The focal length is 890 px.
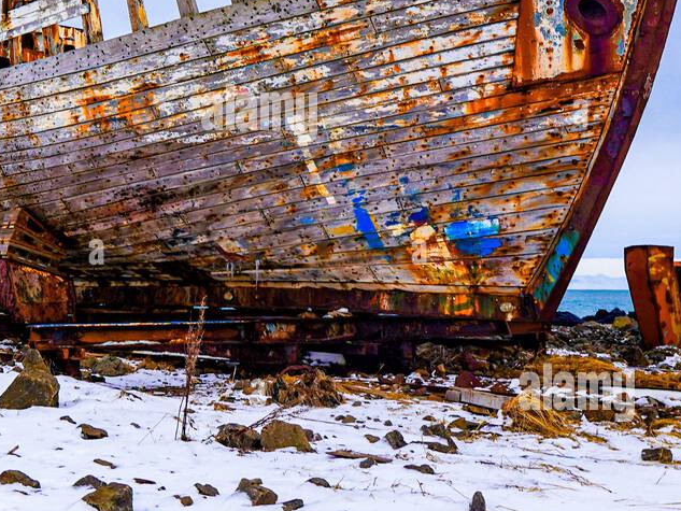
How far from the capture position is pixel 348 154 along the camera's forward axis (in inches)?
294

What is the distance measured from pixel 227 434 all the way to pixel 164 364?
4172mm

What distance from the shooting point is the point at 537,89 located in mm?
6959

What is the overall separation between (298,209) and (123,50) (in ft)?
7.11

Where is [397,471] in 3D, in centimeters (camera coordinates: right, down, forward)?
(26, 103, 445)

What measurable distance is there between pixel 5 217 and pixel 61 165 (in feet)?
4.30

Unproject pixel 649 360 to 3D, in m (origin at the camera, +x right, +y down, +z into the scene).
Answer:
(3.30, 1.11, 10.08)

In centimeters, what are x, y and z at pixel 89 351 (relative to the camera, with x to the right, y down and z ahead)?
(-222, 85, 780)

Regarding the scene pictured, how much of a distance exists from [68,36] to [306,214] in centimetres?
336

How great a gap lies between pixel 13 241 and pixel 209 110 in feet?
8.84

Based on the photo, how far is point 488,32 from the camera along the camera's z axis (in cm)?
691

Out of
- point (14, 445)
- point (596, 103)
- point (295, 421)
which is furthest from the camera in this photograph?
point (596, 103)

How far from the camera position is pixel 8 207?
931 cm

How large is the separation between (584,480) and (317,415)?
6.52 ft

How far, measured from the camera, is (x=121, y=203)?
847 centimetres

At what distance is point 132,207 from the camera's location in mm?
8443

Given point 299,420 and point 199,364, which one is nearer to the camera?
point 299,420

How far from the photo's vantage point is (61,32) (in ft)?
28.8

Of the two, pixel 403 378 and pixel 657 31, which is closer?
pixel 657 31

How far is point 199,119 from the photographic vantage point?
767cm

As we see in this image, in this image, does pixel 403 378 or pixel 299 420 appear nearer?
pixel 299 420

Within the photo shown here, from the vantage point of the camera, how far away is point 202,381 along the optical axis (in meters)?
7.76

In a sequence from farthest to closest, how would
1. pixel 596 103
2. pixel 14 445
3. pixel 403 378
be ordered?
pixel 403 378
pixel 596 103
pixel 14 445
